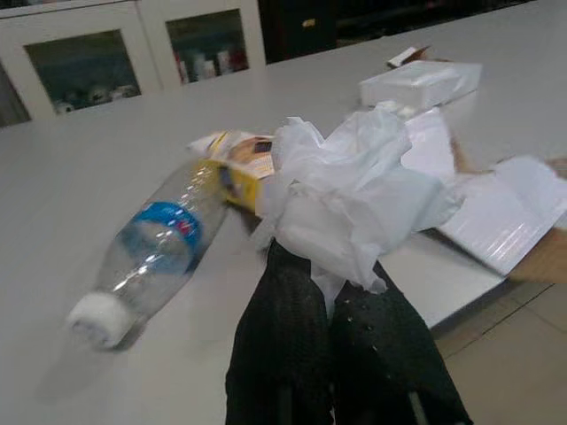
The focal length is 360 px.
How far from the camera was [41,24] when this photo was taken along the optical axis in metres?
0.88

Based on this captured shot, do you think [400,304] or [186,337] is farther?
[186,337]

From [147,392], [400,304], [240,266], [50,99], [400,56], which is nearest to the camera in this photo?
[400,304]

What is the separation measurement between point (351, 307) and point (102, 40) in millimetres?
1144

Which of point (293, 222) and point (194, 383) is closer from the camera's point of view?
point (293, 222)

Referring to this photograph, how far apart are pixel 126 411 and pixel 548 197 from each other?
292 millimetres

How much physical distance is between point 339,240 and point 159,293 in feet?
0.66

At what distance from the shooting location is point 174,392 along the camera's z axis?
192 millimetres

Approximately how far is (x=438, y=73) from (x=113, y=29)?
86.2 cm

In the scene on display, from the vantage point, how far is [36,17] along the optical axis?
871mm

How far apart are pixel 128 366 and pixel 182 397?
0.139 ft

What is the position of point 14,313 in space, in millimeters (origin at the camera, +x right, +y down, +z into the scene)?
(-191, 70, 252)

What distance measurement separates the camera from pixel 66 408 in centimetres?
19.1

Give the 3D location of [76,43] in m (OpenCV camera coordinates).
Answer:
(-0.554, -0.449, 0.944)

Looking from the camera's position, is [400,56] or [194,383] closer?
[194,383]

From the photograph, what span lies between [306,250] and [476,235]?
214 millimetres

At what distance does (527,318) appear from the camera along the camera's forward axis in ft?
3.07

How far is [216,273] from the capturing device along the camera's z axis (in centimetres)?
26.3

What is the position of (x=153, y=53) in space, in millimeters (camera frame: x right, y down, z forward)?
(-382, -461, 1029)

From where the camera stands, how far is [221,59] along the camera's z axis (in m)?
1.21

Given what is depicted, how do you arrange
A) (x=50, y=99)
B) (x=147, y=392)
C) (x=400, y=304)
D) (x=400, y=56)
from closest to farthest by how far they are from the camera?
(x=400, y=304)
(x=147, y=392)
(x=400, y=56)
(x=50, y=99)

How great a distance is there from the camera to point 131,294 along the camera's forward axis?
0.719 ft

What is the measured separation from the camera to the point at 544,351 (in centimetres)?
87.6
